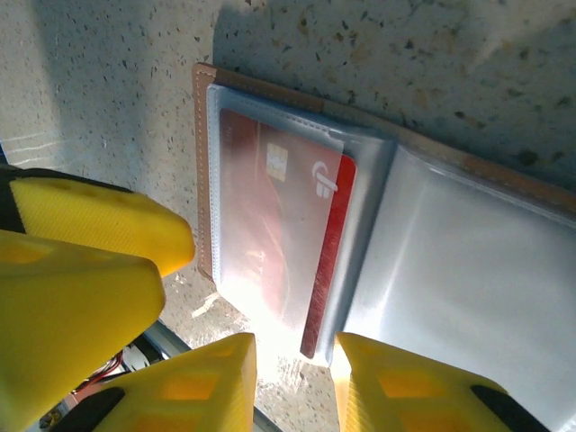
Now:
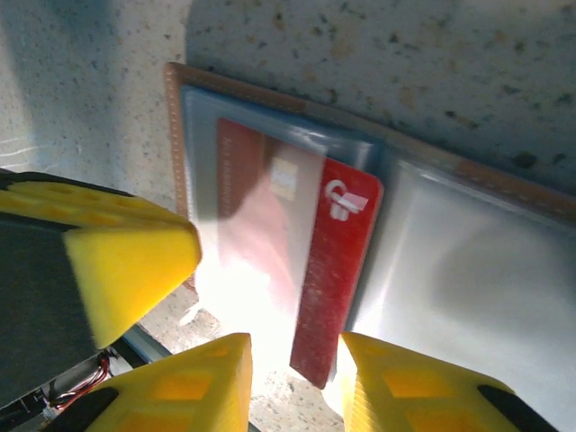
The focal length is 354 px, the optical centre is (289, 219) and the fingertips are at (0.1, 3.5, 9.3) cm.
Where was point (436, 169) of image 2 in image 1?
[444, 164]
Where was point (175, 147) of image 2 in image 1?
[200, 141]
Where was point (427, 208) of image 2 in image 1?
[434, 200]
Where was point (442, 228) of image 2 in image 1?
[449, 218]
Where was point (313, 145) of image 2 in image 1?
[332, 141]
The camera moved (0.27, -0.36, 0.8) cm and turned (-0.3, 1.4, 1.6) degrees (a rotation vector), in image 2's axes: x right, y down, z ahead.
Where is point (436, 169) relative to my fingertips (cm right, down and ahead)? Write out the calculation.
Same point in image 1: (444, 164)
Lens distortion: small
Without the rotation = (444, 164) rotated by (0.3, -1.4, -1.6) degrees = (432, 159)
Disparity in y = 159 - 169 = -10 px
Pixels from centre = 159 - 219 = -60 px
Depth = (focal length * move down - pixels from centre * move ahead) / disparity = (354 * (-0.36) - (-60) * 0.8) / (-10) = (-127.44 - (-48)) / (-10) = -79.44 / (-10) = 7.9 cm
Right of the camera = (x - centre x) * depth / focal length = (436 - 289) * 7.9 / 354 = 3.3 cm
Down from the camera = (y - centre y) * depth / focal length = (169 - 219) * 7.9 / 354 = -1.1 cm
From the fingertips = (right, down, depth) - fingertips = (3.3, -1.1, 7.9) - (0.1, 3.5, 9.3) = (3.2, -4.6, -1.4) cm
Between the fingers? no
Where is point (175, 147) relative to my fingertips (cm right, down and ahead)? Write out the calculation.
Same point in image 1: (200, 141)
Lens distortion: small
Without the rotation = (200, 141) rotated by (0.3, -1.4, -1.6) degrees = (188, 141)
Disparity in x = 188 - 175 = 13 px
Pixels from centre = 188 - 289 = -101 px
Depth = (focal length * move right - pixels from centre * move ahead) / disparity = (354 * 0.27 - (-101) * 0.8) / 13 = (95.58 - (-80.8)) / 13 = 176.38 / 13 = 13.6 cm
Right of the camera = (x - centre x) * depth / focal length = (175 - 289) * 13.6 / 354 = -4.4 cm
Down from the camera = (y - centre y) * depth / focal length = (147 - 219) * 13.6 / 354 = -2.8 cm
From the fingertips = (right, down, depth) - fingertips = (-4.4, -2.8, 13.6) - (0.1, 3.5, 9.3) = (-4.5, -6.3, 4.3) cm
Between the fingers? no
